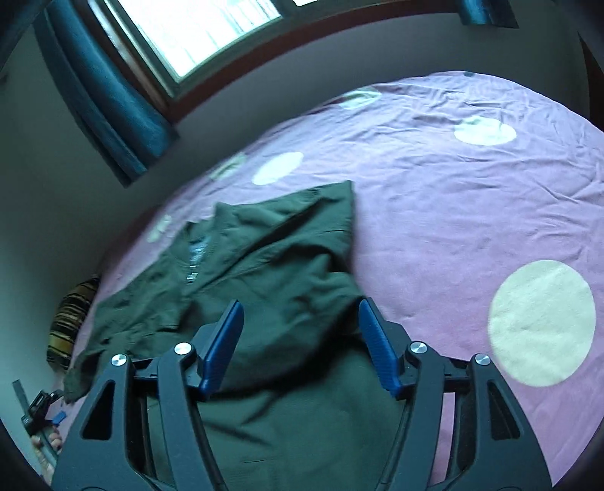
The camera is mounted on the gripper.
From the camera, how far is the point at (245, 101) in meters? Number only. 0.643
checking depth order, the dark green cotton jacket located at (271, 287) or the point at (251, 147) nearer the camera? dark green cotton jacket located at (271, 287)
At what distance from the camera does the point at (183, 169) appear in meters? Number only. 0.763
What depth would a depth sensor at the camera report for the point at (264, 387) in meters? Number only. 0.161
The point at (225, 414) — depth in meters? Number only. 0.154
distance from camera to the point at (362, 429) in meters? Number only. 0.112
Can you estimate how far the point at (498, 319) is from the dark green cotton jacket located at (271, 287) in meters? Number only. 0.194
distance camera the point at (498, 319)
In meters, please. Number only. 0.121
